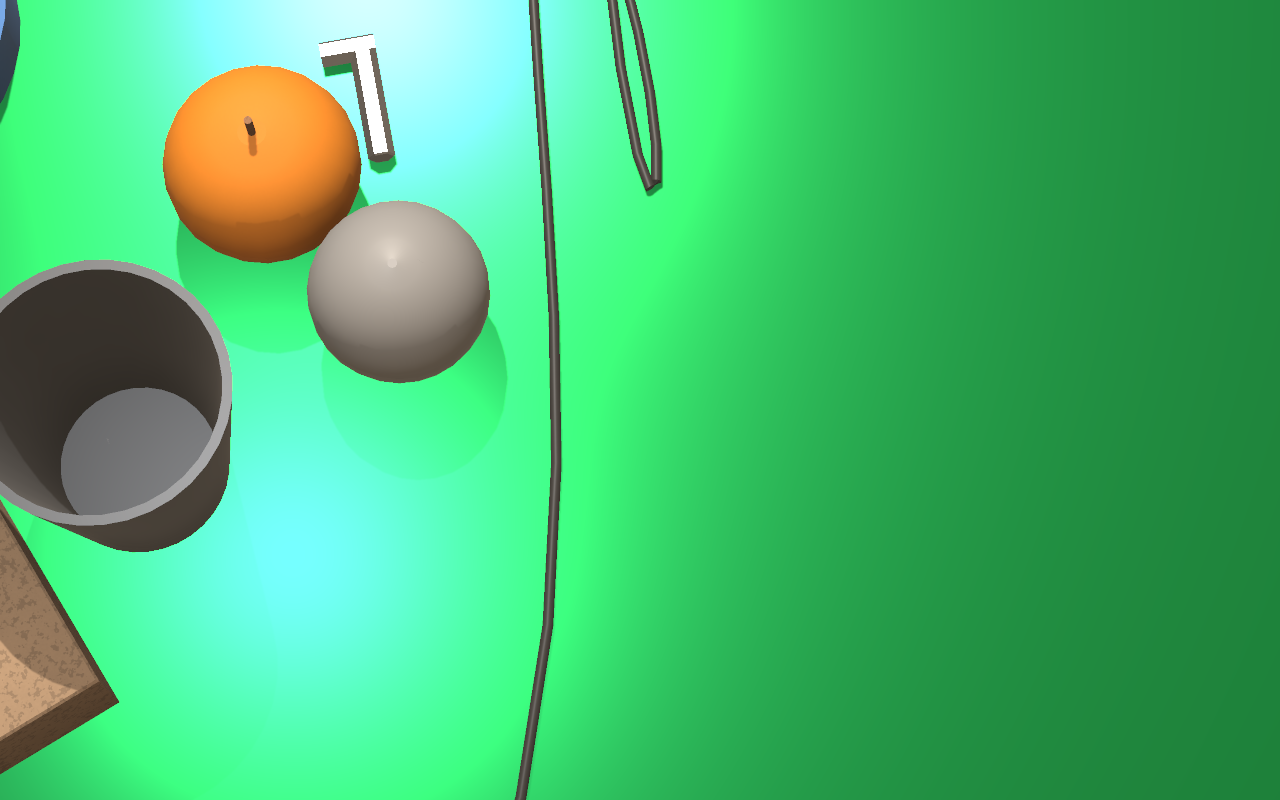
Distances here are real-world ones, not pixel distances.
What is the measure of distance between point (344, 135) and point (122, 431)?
4.62 inches

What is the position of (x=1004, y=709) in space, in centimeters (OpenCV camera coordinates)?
(11.3, 9.6, 89.2)

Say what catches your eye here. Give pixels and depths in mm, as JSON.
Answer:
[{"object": "hex key", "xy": [365, 90], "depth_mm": 937}, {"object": "ball", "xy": [398, 291], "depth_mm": 869}]

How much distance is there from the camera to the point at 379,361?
880 millimetres

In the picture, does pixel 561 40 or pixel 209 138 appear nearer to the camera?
pixel 209 138

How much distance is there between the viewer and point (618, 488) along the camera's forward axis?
91.0 cm

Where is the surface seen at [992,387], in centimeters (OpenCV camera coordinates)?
(11.2, -0.4, 92.0)

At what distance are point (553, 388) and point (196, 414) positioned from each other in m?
0.113

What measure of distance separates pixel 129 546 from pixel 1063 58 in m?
0.342

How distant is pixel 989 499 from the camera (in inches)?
35.84

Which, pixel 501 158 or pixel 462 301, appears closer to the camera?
pixel 462 301

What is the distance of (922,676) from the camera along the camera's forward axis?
0.895 m

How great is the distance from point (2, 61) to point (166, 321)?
0.424 ft

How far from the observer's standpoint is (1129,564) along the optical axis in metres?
0.905

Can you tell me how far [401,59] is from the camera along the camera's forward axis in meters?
0.949

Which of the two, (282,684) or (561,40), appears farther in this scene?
(561,40)

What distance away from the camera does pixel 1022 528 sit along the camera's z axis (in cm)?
90.8

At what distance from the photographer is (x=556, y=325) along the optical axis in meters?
0.921
